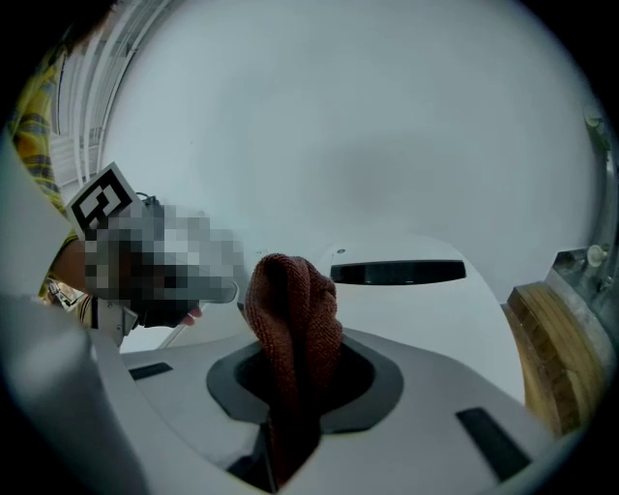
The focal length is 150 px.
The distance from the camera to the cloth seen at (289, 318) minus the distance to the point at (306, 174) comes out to -37 cm.
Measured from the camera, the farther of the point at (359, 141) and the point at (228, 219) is the point at (228, 219).
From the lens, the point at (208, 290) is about 13 cm away.
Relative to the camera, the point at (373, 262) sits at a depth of 29 cm.
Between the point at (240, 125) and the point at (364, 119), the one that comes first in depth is the point at (364, 119).
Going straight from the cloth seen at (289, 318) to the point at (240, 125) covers 64 cm.
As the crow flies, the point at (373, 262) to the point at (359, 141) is 35 cm.
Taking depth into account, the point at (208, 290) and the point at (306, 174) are 44 cm apart.
